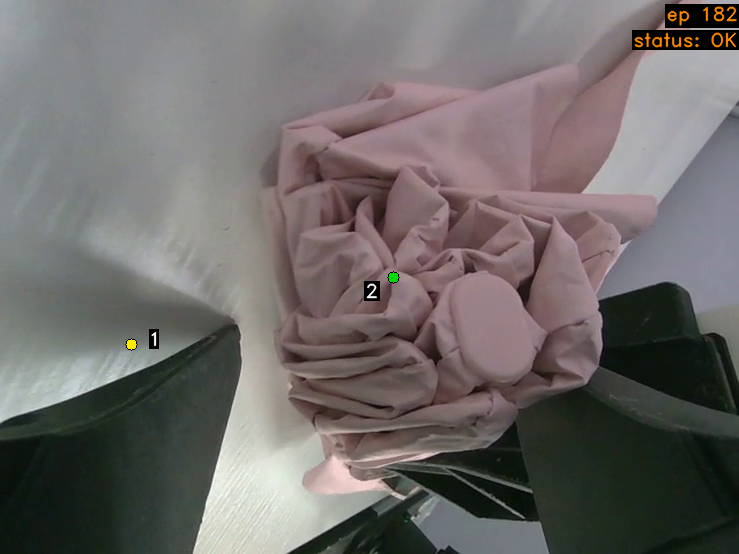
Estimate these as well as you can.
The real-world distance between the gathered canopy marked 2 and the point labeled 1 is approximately 7.5 centimeters.
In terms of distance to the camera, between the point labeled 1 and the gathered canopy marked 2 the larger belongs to the point labeled 1.
